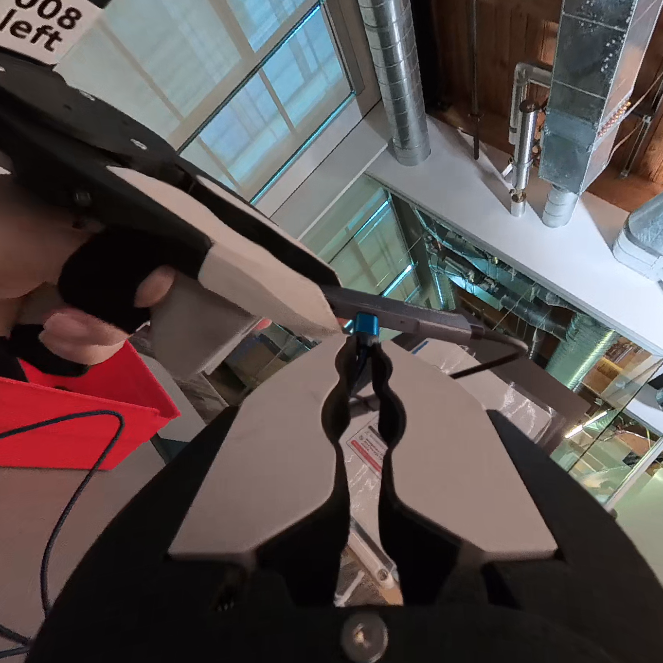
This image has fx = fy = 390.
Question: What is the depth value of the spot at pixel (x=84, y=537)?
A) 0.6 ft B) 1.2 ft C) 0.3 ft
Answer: B

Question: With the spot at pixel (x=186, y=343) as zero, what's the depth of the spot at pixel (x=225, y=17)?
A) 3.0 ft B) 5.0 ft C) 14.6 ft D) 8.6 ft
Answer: D

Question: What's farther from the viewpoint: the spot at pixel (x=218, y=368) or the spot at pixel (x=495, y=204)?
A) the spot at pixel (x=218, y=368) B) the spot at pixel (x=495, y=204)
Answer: A

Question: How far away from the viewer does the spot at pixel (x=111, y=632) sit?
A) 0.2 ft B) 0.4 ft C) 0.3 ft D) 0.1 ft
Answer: A

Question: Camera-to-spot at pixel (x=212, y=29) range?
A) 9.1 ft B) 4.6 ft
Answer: A

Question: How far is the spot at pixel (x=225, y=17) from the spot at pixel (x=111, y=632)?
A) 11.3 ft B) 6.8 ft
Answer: A

